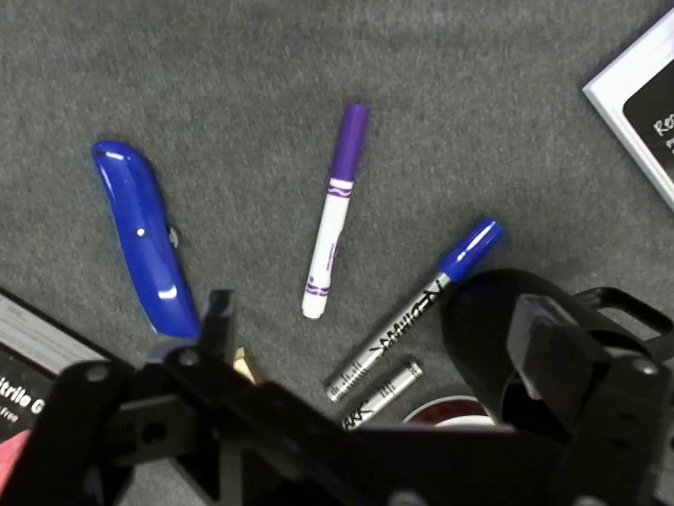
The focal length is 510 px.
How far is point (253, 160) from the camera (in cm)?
32.3
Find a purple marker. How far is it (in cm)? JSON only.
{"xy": [354, 121], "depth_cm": 30.9}
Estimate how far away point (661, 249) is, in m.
0.352
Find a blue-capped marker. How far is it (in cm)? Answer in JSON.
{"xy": [472, 248], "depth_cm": 33.1}
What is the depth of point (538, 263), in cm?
35.1
